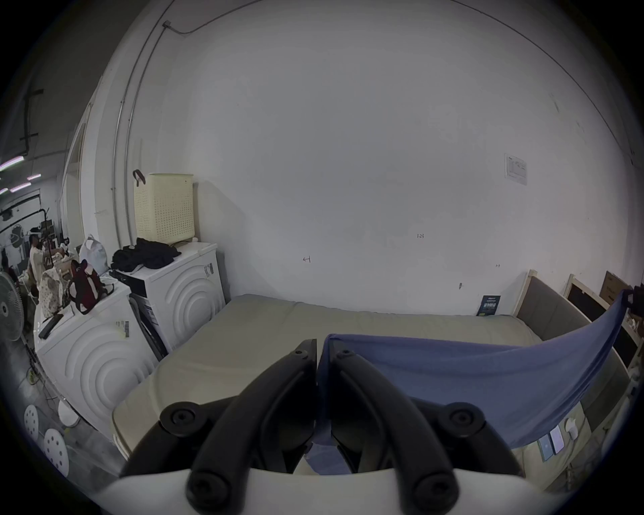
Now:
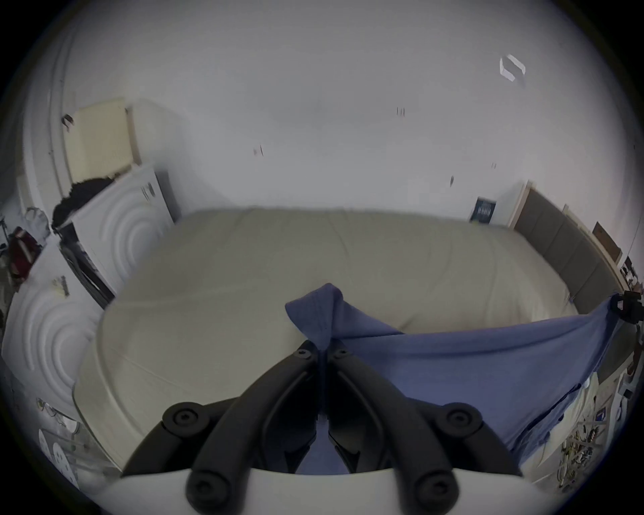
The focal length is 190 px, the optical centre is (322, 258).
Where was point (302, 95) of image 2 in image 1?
[346, 215]
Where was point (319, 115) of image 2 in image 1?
[360, 233]
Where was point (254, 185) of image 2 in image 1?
[301, 284]
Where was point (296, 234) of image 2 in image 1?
[335, 332]
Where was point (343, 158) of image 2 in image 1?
[377, 270]
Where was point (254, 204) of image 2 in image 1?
[299, 299]
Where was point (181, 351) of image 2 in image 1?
hidden
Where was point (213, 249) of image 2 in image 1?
[265, 336]
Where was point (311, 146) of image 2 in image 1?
[351, 259]
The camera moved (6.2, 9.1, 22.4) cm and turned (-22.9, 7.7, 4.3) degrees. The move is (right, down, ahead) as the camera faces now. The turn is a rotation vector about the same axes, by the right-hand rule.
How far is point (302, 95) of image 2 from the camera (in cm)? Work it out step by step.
Match in image 1: (346, 215)
Lens distortion: too large to triangulate
Depth by eye ≈ 62.7 cm
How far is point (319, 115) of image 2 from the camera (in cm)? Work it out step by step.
Match in image 1: (360, 233)
Lens distortion: too large to triangulate
Depth by eye ≈ 68.5 cm
